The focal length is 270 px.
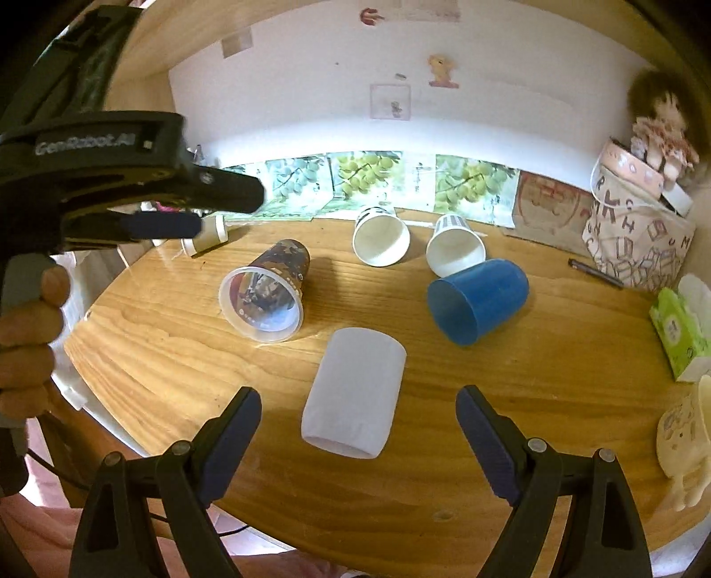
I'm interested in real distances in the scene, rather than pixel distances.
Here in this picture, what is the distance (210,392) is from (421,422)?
0.207 meters

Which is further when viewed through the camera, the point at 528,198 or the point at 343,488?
the point at 528,198

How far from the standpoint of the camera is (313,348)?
0.274 metres

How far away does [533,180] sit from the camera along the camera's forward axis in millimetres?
377

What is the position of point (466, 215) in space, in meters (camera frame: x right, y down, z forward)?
(0.195, -0.180, 0.454)

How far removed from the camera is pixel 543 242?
1.245 ft

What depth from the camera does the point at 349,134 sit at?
432mm

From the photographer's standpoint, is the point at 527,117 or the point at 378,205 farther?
the point at 378,205

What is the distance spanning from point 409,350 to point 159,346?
0.316 metres

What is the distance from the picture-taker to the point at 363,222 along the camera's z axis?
321 mm

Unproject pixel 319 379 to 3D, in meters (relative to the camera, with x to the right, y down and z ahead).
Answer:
(-0.030, 0.048, 0.198)

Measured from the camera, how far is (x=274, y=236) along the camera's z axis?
0.447 m

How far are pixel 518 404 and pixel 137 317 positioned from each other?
0.523 meters

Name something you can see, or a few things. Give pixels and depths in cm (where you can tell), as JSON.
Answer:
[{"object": "pen", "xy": [596, 271]}, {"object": "green tissue pack", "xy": [678, 331]}, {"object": "wooden table", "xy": [445, 467], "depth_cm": 18.2}, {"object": "small roll", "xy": [207, 236], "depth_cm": 41.8}, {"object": "fabric basket", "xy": [636, 240]}, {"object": "blue cup", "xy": [478, 308], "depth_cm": 22.2}]

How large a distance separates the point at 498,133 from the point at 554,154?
109 mm

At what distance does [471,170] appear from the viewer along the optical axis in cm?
41.1

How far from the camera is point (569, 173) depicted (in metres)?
0.333

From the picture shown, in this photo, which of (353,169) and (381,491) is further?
(353,169)
